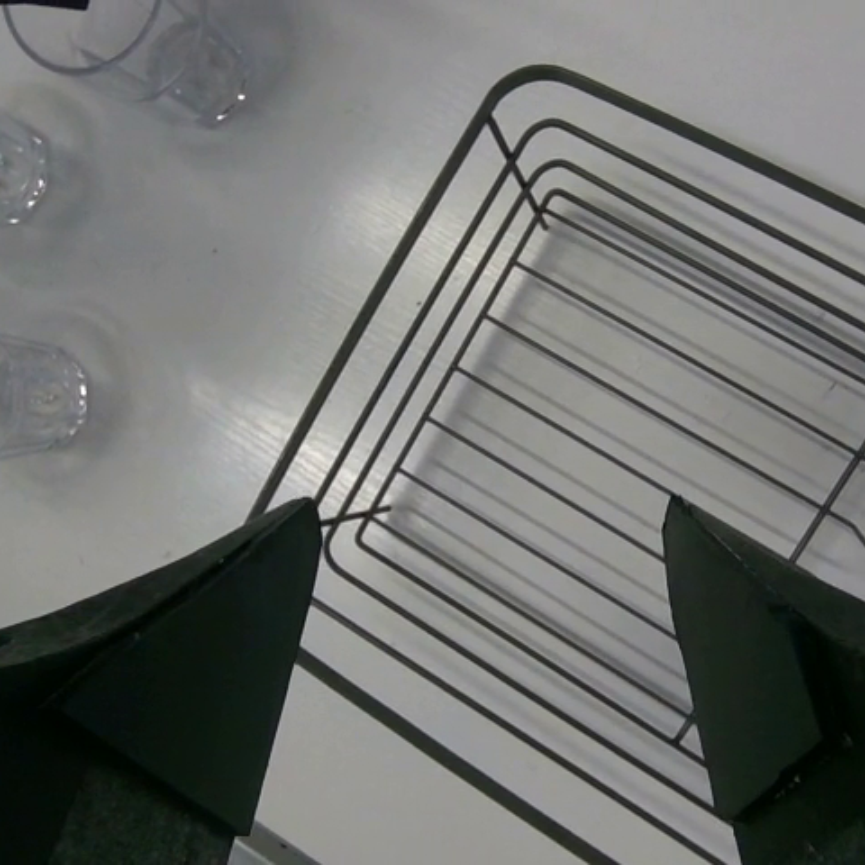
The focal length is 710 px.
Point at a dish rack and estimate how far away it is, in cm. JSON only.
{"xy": [646, 316], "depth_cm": 36.6}
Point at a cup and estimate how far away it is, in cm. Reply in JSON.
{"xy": [157, 53], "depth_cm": 37.2}
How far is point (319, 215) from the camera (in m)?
0.40
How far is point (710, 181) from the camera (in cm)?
35.9
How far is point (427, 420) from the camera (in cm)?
37.4
